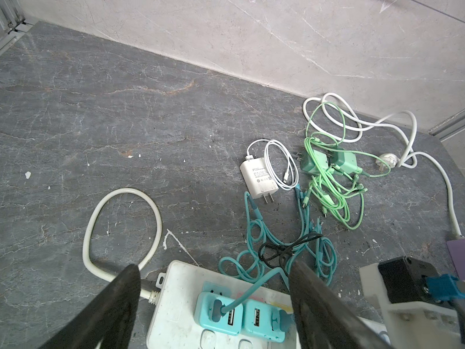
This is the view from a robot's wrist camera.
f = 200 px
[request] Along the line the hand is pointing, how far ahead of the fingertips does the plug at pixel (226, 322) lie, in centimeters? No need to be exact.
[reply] 4
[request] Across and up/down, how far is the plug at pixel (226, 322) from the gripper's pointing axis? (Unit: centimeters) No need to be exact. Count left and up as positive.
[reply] -1, -11
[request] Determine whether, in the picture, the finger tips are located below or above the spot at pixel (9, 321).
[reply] above
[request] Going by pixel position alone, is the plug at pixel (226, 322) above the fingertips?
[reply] no
